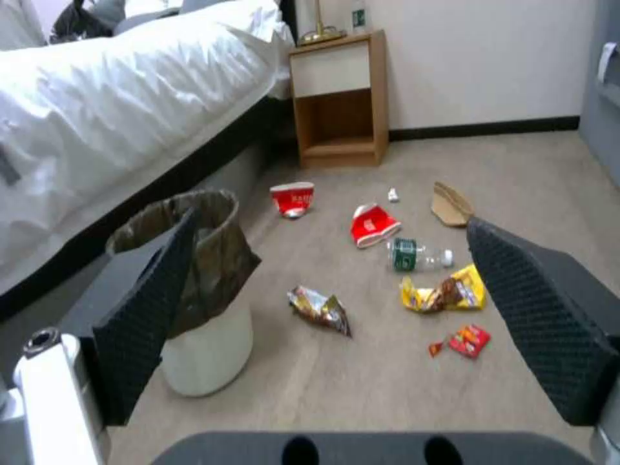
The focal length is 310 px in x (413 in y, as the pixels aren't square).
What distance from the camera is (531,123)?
1.418 meters

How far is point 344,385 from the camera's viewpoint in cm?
59.9

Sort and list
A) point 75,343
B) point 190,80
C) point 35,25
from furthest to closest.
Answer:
point 35,25
point 190,80
point 75,343

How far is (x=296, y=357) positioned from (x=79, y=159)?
0.555 meters

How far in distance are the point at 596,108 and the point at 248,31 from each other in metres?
1.268

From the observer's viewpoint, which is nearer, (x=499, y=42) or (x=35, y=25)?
(x=499, y=42)

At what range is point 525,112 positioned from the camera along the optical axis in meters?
1.413

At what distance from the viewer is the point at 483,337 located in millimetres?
618

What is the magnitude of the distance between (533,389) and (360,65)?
1.061m

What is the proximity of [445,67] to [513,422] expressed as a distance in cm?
129.0

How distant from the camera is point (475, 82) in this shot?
4.728ft

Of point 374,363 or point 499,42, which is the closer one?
point 374,363

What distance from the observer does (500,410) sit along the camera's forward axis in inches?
20.12

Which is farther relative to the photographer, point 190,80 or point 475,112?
point 475,112

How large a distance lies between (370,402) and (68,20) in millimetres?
1871

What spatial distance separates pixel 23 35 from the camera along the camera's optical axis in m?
1.559

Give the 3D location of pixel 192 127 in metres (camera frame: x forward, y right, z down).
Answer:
(0.948, -0.355, -0.238)

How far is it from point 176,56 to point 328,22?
891mm

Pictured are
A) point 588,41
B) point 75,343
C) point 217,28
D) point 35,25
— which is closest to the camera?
point 75,343

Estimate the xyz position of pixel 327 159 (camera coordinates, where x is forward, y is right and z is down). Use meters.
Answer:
(1.537, 0.080, -0.269)

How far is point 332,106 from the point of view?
1.663m

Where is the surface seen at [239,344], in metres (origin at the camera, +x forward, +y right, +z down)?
(0.651, -0.147, 0.171)

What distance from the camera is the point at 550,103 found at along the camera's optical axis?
1.367m
